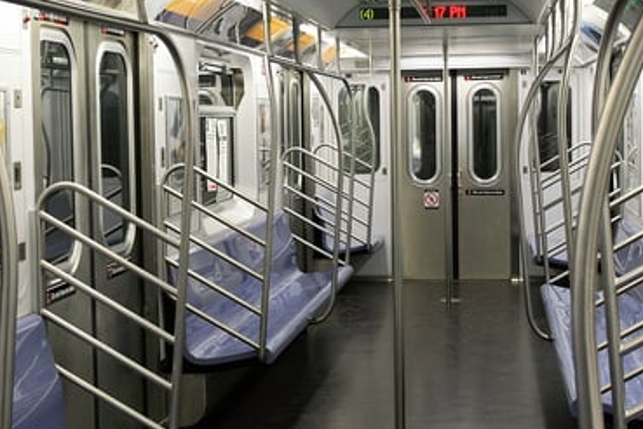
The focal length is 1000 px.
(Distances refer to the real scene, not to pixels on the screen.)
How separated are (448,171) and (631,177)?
3.28m

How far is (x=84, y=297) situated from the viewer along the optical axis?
4.64 metres

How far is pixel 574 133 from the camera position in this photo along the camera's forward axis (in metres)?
10.00

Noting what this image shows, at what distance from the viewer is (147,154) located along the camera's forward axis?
16.9ft

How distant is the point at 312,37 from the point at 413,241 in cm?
271

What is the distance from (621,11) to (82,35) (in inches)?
119

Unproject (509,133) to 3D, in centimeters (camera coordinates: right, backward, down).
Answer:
(191, -1019, -83)

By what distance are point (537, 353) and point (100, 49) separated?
396 cm

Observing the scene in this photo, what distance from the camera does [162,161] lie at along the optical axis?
5324 mm

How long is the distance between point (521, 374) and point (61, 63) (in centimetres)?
372

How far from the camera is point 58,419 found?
3.64 m

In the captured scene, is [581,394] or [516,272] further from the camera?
[516,272]

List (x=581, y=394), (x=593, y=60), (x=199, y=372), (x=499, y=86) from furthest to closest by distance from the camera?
(x=499, y=86)
(x=593, y=60)
(x=199, y=372)
(x=581, y=394)

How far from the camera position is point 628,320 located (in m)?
5.62

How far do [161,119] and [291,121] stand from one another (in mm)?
3806

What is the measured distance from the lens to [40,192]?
4075mm

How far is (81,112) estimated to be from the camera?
180 inches

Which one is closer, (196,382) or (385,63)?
(196,382)

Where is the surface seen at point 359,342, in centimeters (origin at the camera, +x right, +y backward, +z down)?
(29, -762, 98)

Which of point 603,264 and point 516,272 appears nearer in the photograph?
point 603,264

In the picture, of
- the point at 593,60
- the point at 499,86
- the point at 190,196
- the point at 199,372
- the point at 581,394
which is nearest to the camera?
the point at 581,394

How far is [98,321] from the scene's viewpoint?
478 cm

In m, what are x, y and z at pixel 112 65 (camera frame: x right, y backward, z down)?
(-1.04, -4.92, -0.74)
